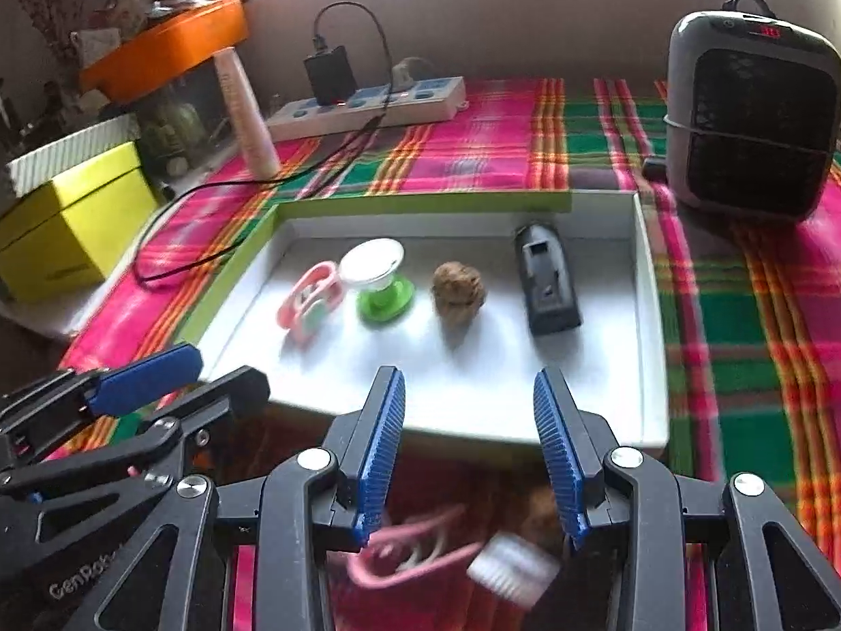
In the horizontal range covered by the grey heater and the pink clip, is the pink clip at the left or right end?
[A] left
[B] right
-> A
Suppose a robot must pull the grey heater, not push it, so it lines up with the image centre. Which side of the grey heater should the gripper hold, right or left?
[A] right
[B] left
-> B
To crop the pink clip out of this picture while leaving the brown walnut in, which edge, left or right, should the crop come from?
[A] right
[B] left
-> B
